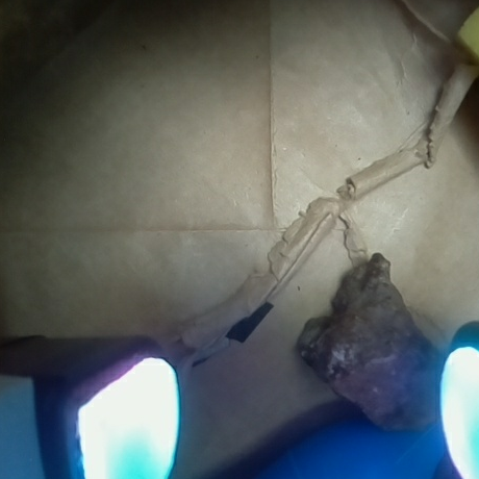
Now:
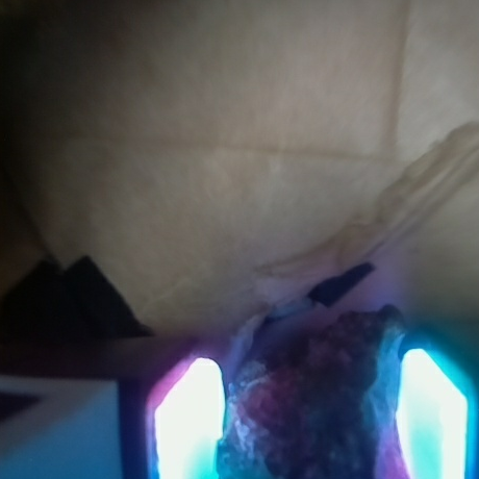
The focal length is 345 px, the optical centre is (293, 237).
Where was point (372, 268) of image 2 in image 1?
[270, 306]
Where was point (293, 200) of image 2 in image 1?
[204, 264]
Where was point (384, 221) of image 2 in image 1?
[274, 270]
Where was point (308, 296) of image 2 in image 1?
[226, 336]
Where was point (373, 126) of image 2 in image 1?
[256, 205]
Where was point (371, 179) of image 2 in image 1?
[260, 242]
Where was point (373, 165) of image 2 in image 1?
[260, 232]
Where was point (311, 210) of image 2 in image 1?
[219, 270]
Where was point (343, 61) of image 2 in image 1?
[229, 161]
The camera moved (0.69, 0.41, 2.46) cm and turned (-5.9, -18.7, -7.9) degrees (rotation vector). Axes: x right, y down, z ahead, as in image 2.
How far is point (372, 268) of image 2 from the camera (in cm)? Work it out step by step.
In image 1: (270, 306)
Lens distortion: small
Without the rotation = (270, 306) rotated by (5.9, 18.7, 7.9) degrees = (377, 275)
Disparity in y = 275 - 268 = 7 px, too small to triangulate
Depth by eye ≈ 7.0 cm
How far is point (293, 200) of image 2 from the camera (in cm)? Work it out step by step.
In image 1: (204, 264)
Lens distortion: small
Without the rotation = (204, 264) rotated by (5.9, 18.7, 7.9) degrees = (318, 224)
Disparity in x = 318 - 293 = 25 px
Pixels from centre = 318 - 293 = 25 px
Depth = (focal length · move right - pixels from centre · move ahead) / disparity = (345 · 0.69 - 25 · 2.46) / 25 = (238.05 - 61.5) / 25 = 176.55 / 25 = 7.1 cm
